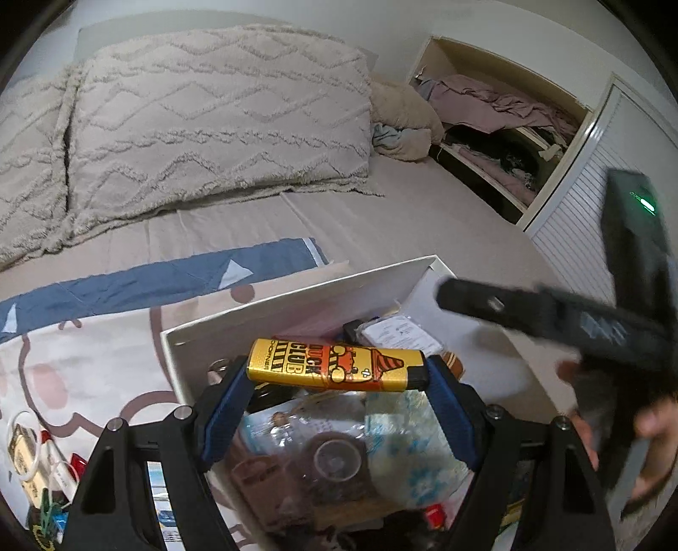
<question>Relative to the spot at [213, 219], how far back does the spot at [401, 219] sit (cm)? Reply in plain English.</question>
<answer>The difference in camera distance, the spot at [401, 219] minus the spot at [213, 219], is 17.4 cm.</answer>
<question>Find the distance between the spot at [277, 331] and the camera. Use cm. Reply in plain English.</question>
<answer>The range from the camera to the spot at [277, 331] is 19.4 cm.</answer>
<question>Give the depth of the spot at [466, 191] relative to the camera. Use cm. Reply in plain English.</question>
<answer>The spot at [466, 191] has a depth from the camera of 85.2 cm.</answer>
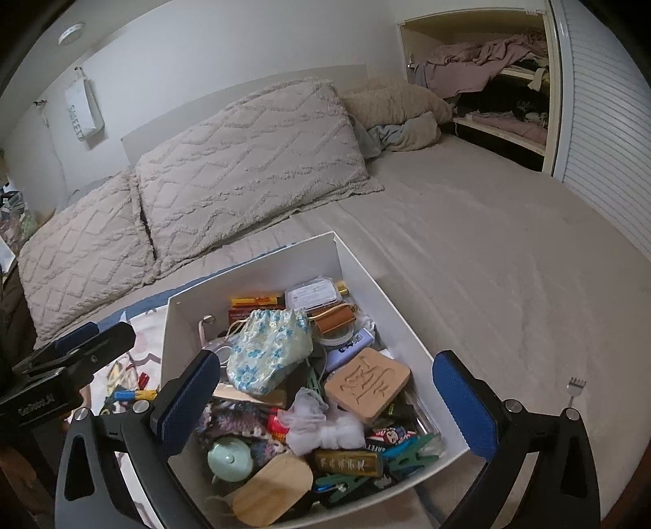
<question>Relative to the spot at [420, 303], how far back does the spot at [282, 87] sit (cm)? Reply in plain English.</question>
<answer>The difference in camera distance, the spot at [282, 87] minus the spot at [420, 303], is 20.4 cm.</answer>
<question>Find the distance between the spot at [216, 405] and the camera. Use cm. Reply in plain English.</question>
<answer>The range from the camera to the spot at [216, 405] is 24.1 cm.</answer>
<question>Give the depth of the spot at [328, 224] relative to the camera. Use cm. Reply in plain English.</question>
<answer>The spot at [328, 224] has a depth from the camera of 57.8 cm.</answer>
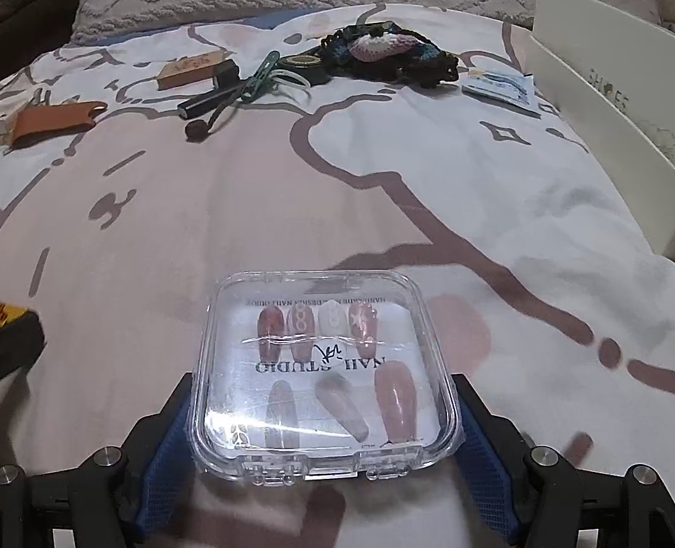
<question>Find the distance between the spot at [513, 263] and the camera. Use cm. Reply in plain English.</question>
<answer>The range from the camera to the spot at [513, 263] is 15.3 cm.</answer>
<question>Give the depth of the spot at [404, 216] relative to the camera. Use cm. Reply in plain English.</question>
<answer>The spot at [404, 216] has a depth from the camera of 17.5 cm.</answer>
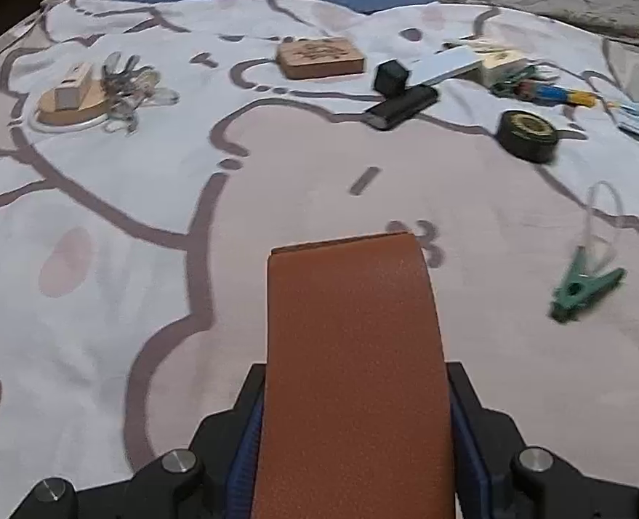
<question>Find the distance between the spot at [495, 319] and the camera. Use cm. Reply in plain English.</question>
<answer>The range from the camera to the spot at [495, 319] is 19.0 cm.</answer>
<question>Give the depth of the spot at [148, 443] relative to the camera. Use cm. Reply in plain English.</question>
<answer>The spot at [148, 443] has a depth from the camera of 14.4 cm.</answer>
